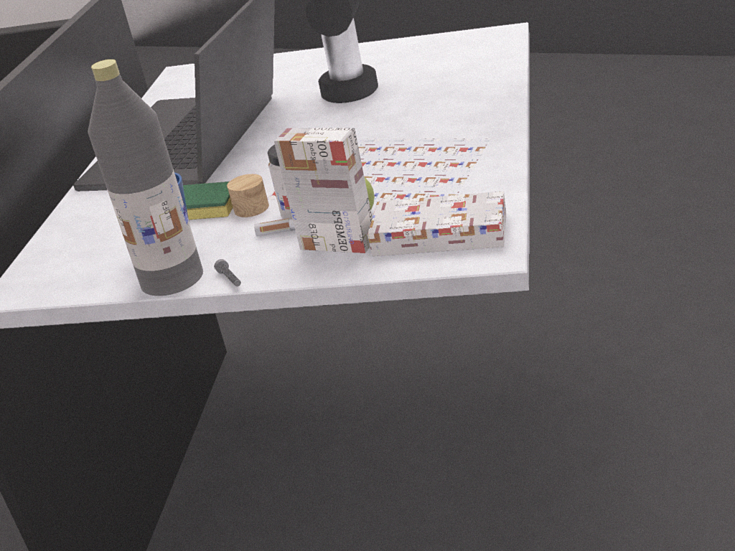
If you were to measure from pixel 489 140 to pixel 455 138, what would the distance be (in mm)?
58

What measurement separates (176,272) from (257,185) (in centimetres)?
21.7

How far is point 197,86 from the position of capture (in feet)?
5.130

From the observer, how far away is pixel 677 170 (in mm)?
3013

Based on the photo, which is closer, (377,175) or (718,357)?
(377,175)

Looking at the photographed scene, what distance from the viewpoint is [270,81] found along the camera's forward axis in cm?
191.2

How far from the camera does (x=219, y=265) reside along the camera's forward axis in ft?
4.613

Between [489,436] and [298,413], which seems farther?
[298,413]

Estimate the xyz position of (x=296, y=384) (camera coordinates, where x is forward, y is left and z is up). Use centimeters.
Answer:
(245.2, 16.7, -25.6)

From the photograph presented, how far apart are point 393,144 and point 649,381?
913 mm

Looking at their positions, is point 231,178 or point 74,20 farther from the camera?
point 74,20

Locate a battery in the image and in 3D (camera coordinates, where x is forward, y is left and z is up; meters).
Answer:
[274, 227], at (1.474, 0.132, 0.069)

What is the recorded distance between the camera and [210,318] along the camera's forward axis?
99.34 inches

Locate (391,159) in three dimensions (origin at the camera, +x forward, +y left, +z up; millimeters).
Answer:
(1627, -38, 181)

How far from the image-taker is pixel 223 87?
166.6 centimetres

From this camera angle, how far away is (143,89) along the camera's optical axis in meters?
2.227

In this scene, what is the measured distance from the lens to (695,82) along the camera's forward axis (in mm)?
3512

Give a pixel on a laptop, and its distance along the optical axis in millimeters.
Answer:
(219, 97), 1656 millimeters

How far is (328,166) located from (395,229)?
0.120 meters
